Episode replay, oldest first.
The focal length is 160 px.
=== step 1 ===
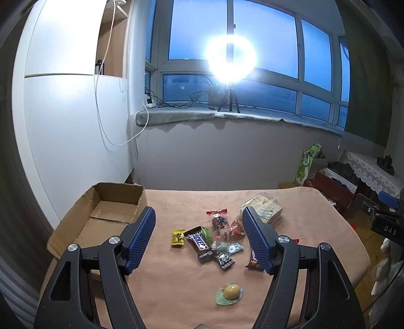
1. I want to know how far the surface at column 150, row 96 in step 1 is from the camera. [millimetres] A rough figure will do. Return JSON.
{"answer_mm": 1049}
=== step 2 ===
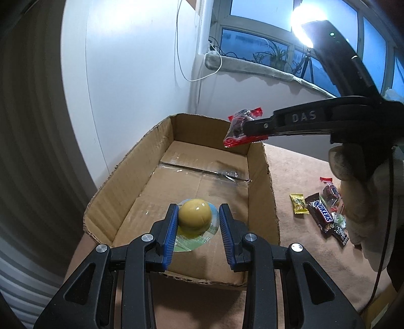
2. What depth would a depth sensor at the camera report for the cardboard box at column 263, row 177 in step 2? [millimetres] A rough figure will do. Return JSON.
{"answer_mm": 191}
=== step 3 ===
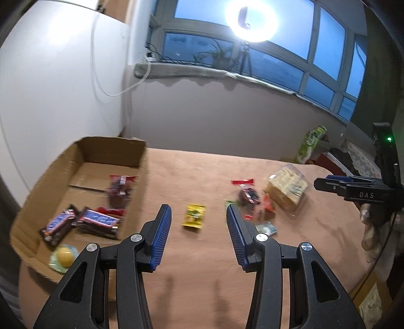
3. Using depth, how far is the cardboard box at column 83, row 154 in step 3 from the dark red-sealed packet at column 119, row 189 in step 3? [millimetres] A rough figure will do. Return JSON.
{"answer_mm": 162}
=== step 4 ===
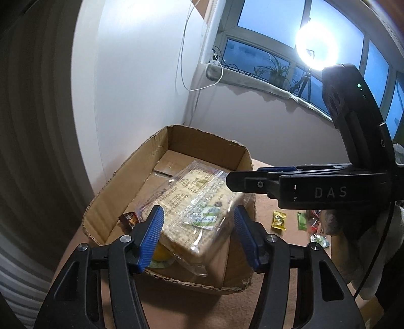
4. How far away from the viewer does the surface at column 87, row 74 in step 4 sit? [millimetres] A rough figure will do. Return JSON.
{"answer_mm": 108}
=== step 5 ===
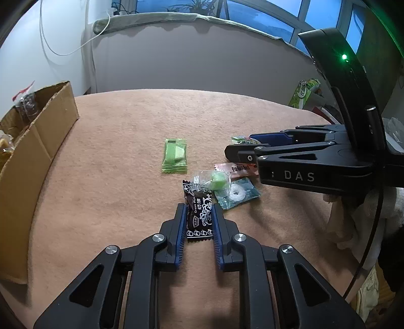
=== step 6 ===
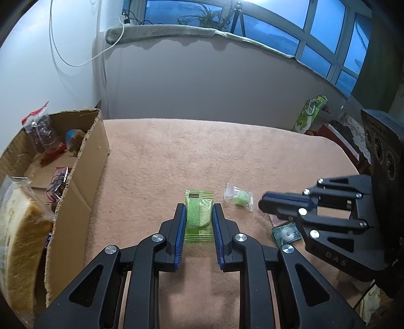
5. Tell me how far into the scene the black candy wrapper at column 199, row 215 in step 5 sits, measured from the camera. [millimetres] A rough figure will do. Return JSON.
{"answer_mm": 119}
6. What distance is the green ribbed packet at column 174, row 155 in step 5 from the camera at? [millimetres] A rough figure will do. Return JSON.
{"answer_mm": 157}
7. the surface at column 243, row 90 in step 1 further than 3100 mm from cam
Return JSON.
{"answer": false}
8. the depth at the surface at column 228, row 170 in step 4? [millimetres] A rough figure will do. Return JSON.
{"answer_mm": 324}
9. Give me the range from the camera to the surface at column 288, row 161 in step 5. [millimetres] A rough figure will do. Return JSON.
{"answer_mm": 79}
